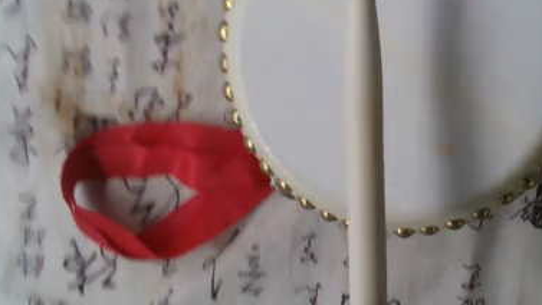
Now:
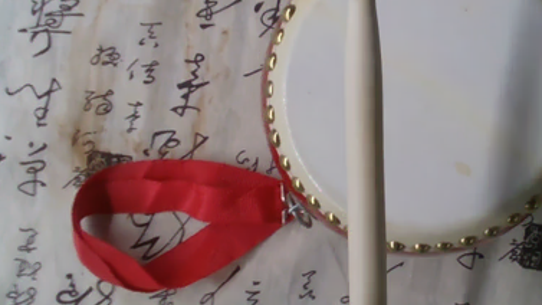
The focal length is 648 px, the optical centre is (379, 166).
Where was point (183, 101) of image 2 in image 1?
[161, 56]
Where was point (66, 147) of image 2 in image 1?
[51, 111]
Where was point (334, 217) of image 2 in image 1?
[307, 203]
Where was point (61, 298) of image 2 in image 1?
[67, 265]
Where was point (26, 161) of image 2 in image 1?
[14, 129]
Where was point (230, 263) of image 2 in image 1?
[227, 229]
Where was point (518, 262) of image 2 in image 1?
[530, 221]
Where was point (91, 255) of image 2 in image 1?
[87, 226]
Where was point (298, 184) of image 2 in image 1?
[266, 168]
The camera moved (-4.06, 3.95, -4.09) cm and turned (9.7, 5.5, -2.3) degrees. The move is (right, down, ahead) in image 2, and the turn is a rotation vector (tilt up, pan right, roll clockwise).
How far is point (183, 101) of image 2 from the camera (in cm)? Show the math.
Match in image 1: (161, 56)
Lens distortion: small
Without the rotation = (161, 56) rotated by (-9.7, -5.5, 2.3) degrees = (96, 155)
Parallax in x = 96 − 183 = -87 px
Pixels from centre = 96 − 379 = -283 px
Depth = (focal length × move right − pixels from centre × move ahead) ÷ parallax = (648 × (-4.06) − (-283) × (-4.09)) ÷ (-87) = (-2630.88 − 1157.47) ÷ (-87) = -3788.35 ÷ (-87) = 43.5 cm
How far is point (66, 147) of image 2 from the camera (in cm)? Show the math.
Match in image 1: (51, 111)
Lens distortion: small
Without the rotation = (51, 111) rotated by (-9.7, -5.5, 2.3) degrees = (-30, 206)
Parallax in x = -30 − 66 = -96 px
Pixels from centre = -30 − 379 = -409 px
Depth = (focal length × move right − pixels from centre × move ahead) ÷ parallax = (648 × (-4.06) − (-409) × (-4.09)) ÷ (-96) = (-2630.88 − 1672.81) ÷ (-96) = -4303.69 ÷ (-96) = 44.8 cm
